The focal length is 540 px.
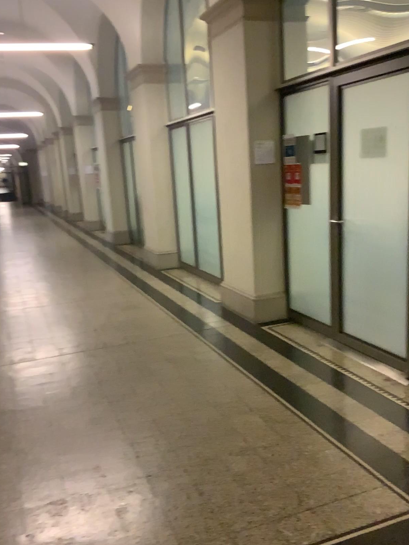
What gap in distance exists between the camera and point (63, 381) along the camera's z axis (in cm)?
403

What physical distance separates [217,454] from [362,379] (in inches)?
53.2

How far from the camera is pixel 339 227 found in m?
4.21

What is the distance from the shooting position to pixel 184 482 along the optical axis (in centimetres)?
265

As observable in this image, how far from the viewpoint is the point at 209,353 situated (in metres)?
4.47

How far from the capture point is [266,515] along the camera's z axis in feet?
7.75

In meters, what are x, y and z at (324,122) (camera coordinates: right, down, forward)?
(0.93, -1.17, 4.22)

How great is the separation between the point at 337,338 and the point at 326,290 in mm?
406

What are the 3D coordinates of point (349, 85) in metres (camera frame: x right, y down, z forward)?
(1.04, -1.35, 3.89)

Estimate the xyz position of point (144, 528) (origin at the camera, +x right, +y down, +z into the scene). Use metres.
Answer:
(-0.26, 1.11, 2.33)

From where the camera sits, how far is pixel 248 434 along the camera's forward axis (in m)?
3.09

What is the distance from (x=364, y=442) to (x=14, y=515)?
180 centimetres

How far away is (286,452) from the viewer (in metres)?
2.88

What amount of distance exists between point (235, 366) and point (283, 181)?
178cm

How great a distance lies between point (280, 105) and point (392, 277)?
6.68 feet

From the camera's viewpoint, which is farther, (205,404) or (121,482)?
(205,404)

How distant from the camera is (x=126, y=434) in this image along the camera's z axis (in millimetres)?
3167

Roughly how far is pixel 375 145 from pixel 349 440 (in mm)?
2002

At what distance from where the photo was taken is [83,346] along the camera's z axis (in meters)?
4.80
